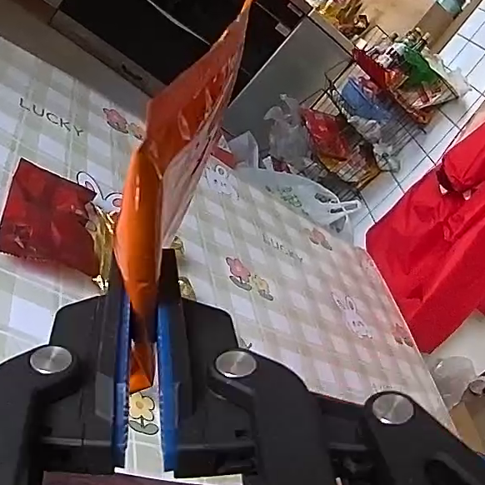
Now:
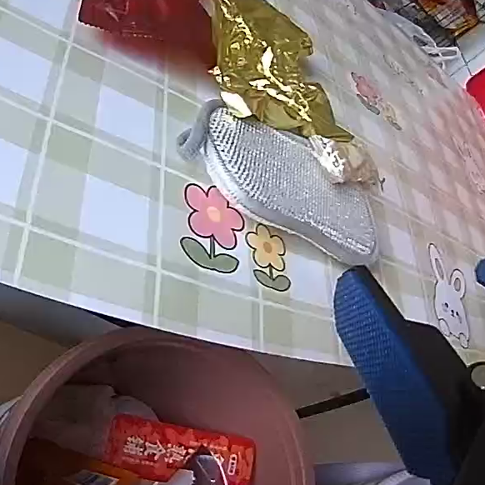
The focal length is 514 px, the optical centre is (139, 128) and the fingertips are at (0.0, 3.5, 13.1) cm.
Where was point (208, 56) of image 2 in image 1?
[92, 268]
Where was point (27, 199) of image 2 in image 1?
out of view
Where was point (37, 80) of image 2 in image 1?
out of view
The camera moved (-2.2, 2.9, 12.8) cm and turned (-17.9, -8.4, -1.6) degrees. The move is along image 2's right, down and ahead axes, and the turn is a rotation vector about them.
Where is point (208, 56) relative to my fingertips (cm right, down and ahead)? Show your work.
Match in image 1: (92, 268)
Lens distortion: too large to triangulate
Depth by eye ~ 32.7 cm
Right of the camera = (x - centre x) * depth / focal length = (208 - 139) * 32.7 / 514 = 4.4 cm
Down from the camera = (y - centre y) * depth / focal length = (56 - 128) * 32.7 / 514 = -4.6 cm
From the fingertips = (right, down, depth) - fingertips = (4.4, -4.6, 32.7) - (0.0, 3.5, 13.1) = (4.4, -8.1, 19.6) cm
Between the fingers? no
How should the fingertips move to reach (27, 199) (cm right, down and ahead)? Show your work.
Match in image 1: out of view, so can't triangulate
Depth by eye ~ 22.2 cm
Right of the camera ~ -5.0 cm
Down from the camera ~ 3.1 cm
From the fingertips = (right, down, depth) - fingertips = (-5.0, 3.1, 22.2) - (0.0, 3.5, 13.1) = (-5.0, -0.4, 9.1) cm
Between the fingers? no
